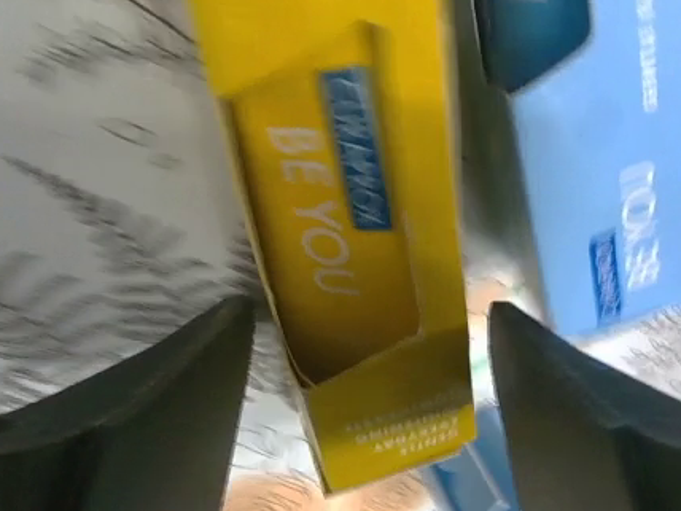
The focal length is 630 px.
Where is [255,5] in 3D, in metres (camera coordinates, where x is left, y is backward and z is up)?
(0.011, -0.081, 0.033)

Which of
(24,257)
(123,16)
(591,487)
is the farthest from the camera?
(24,257)

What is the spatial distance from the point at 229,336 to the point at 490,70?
2.98 inches

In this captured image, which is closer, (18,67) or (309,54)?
(309,54)

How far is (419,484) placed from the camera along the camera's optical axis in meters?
0.21

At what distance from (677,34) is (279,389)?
12.4 cm

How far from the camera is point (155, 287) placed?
0.471 feet

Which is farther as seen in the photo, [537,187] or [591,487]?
[537,187]

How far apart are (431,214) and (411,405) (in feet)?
0.15

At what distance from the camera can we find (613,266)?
12.5 centimetres

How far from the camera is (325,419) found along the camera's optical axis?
12.4 centimetres

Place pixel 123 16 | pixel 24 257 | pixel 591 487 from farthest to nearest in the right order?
pixel 24 257 → pixel 123 16 → pixel 591 487

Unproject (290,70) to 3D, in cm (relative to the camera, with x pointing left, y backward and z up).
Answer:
(0.7, -8.8, 2.6)

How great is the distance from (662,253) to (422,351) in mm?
55

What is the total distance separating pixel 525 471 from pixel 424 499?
0.10 meters

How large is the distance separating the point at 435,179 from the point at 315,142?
20mm

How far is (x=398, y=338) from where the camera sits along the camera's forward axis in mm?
116

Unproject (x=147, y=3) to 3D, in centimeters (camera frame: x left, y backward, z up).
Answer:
(3.5, -11.2, 4.5)

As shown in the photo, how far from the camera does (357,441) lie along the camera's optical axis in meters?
0.13

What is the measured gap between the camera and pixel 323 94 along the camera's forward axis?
0.299 feet

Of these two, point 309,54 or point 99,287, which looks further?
point 99,287

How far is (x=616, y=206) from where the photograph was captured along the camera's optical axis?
0.12 meters

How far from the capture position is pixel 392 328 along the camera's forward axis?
4.52 inches
